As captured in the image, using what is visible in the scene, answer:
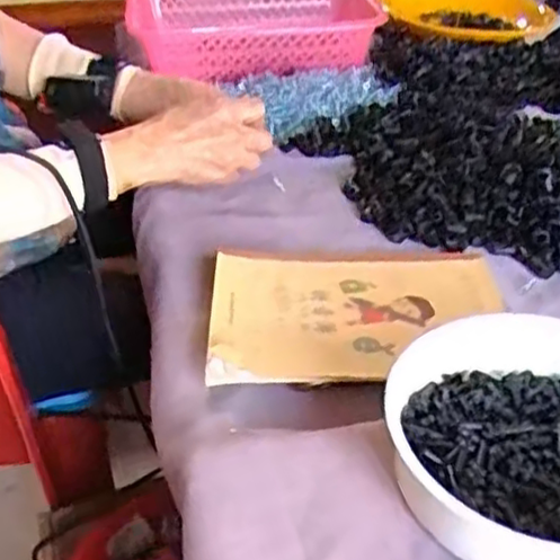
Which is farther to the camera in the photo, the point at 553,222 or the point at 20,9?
the point at 20,9

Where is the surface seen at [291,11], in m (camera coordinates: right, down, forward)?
(0.015, -0.350, 0.990)

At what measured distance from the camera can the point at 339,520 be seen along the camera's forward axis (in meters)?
0.38

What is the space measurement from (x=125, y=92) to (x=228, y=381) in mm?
362

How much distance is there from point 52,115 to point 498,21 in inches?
23.71

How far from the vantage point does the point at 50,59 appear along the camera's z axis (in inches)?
29.36

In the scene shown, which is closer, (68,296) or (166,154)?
(166,154)

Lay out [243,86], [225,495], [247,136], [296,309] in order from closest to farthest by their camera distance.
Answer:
[225,495] < [296,309] < [247,136] < [243,86]

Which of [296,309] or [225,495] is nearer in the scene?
[225,495]

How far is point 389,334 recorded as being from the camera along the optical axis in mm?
516

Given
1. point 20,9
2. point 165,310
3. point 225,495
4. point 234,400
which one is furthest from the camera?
point 20,9

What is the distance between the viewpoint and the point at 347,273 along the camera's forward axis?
570 mm

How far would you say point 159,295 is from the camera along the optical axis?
2.000 feet

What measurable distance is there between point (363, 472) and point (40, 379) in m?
0.67

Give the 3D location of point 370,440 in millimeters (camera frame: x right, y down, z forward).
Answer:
(51, 91, 425)

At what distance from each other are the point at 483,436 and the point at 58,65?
0.55 meters

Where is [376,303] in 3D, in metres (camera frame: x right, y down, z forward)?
(0.069, 0.017, 0.539)

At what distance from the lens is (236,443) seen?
1.404 feet

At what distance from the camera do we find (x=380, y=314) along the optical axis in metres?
0.53

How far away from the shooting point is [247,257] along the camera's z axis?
0.59 meters

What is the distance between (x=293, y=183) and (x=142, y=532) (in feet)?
1.11

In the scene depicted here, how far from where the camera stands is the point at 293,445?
42.4cm

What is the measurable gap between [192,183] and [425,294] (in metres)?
0.23
